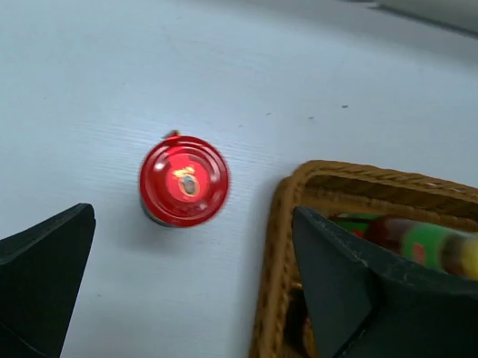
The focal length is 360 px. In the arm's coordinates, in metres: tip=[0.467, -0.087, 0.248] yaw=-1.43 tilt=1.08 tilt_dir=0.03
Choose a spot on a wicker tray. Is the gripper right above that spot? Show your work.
Wicker tray: at (329, 187)
Going straight down, the gripper lands at: (166, 224)
Error right in the picture ≈ 0.195 m
Error up in the picture ≈ 0.047 m
Picture right, in the arm's axes = (cos(yaw), sin(yaw)) = (cos(-1.43), sin(-1.43)) = (0.140, -0.990)
Picture up, in the arm's axes = (-sin(yaw), cos(yaw)) = (0.990, 0.140)
Move = error right × picture right + error up × picture up = 0.195 × (0.140, -0.990) + 0.047 × (0.990, 0.140) = (0.074, -0.186) m
Target = tip + move = (0.467, -0.087) + (0.074, -0.186) = (0.541, -0.273) m
Distance to move = √(0.074² + (-0.186)²) = 0.200 m
Lined up (within 0.02 m)? 0.200 ≥ 0.02, so no
